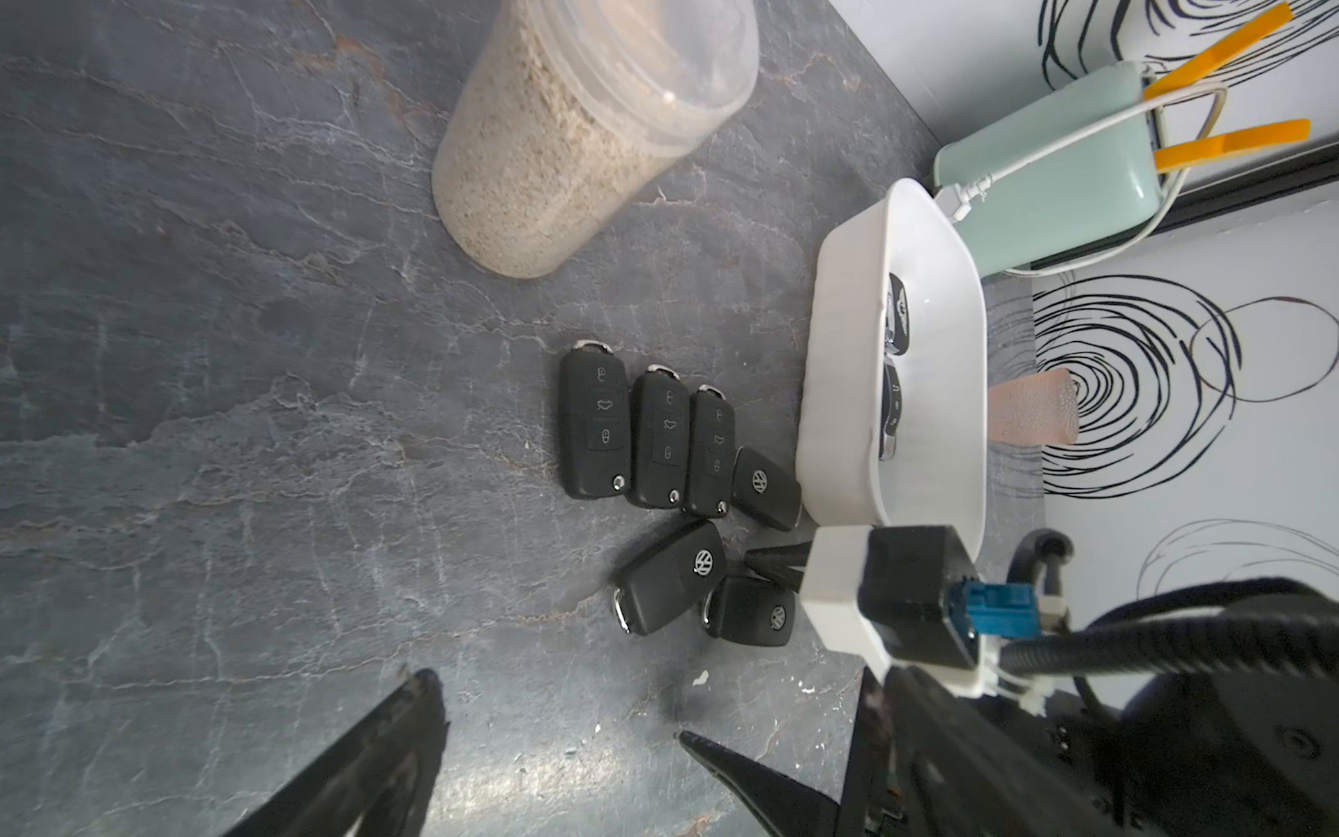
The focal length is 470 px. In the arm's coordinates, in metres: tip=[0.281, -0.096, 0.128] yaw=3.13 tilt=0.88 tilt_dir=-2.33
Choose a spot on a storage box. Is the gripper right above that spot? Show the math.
Storage box: pixel (841, 347)
Spot straight below the gripper: (474, 591)
Gap right in the picture ≈ 0.213 m
Gap up in the picture ≈ 0.122 m
Picture right, in the arm's axes = (cos(yaw), sin(yaw)) = (cos(3.13), sin(3.13)) = (-1.000, 0.012)
Picture up, in the arm's axes = (-sin(yaw), cos(yaw)) = (-0.012, -1.000)
Move = gap right × picture right + gap up × picture up = 0.213 × (-1.000, 0.012) + 0.122 × (-0.012, -1.000) = (-0.214, -0.119) m
Target = tip + move = (0.281, -0.096) + (-0.214, -0.119) = (0.067, -0.215) m
Length of the move = √((-0.214)² + (-0.119)²) = 0.245 m
Lined up (within 0.02 m)? 0.245 ≥ 0.02, so no
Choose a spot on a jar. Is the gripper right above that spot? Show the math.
Jar: pixel (579, 145)
Spot straight below the gripper: (474, 591)
Gap right in the picture ≈ -0.005 m (measured parallel to the ground, though from here the point appears right of the landing spot)
Gap up in the picture ≈ 0.126 m
Picture right, in the arm's axes = (cos(yaw), sin(yaw)) = (cos(3.13), sin(3.13)) = (-1.000, 0.012)
Picture up, in the arm's axes = (-sin(yaw), cos(yaw)) = (-0.012, -1.000)
Move = gap right × picture right + gap up × picture up = -0.005 × (-1.000, 0.012) + 0.126 × (-0.012, -1.000) = (0.003, -0.126) m
Target = tip + move = (0.281, -0.096) + (0.003, -0.126) = (0.284, -0.222) m
Length of the move = √(0.003² + (-0.126)²) = 0.126 m
Lined up (within 0.02 m)? 0.126 ≥ 0.02, so no
